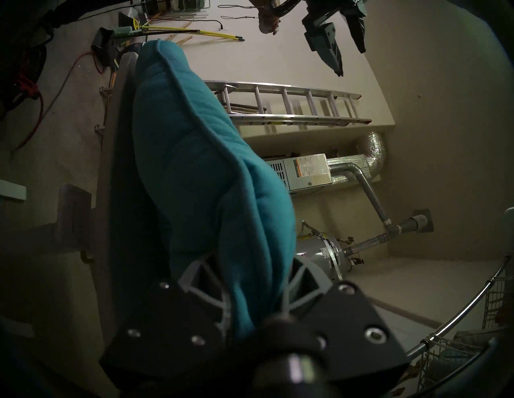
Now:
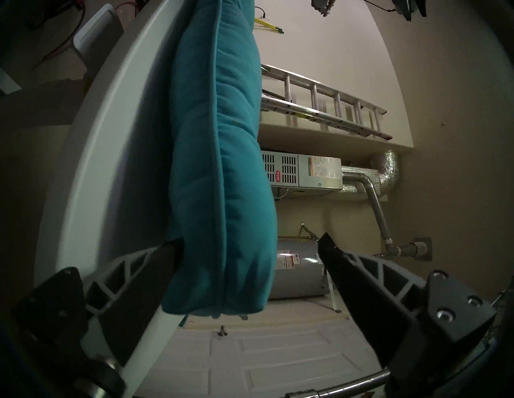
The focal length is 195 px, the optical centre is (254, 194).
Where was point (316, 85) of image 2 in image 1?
[285, 89]
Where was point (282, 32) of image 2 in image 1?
[243, 40]
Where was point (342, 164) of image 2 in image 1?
[328, 157]
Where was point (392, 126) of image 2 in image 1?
[370, 107]
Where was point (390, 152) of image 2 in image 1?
[372, 134]
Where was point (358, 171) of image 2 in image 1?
[345, 160]
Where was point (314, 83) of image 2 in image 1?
[284, 87]
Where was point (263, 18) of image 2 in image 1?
[221, 30]
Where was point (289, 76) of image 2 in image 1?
[258, 87]
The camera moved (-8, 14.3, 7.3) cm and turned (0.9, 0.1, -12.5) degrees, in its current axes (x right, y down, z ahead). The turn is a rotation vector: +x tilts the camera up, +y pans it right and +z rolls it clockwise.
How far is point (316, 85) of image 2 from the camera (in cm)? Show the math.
In image 1: (285, 89)
Lens distortion: too large to triangulate
Depth: about 185.8 cm
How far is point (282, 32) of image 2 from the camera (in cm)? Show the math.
In image 1: (243, 40)
Lens distortion: too large to triangulate
Depth: about 213.5 cm
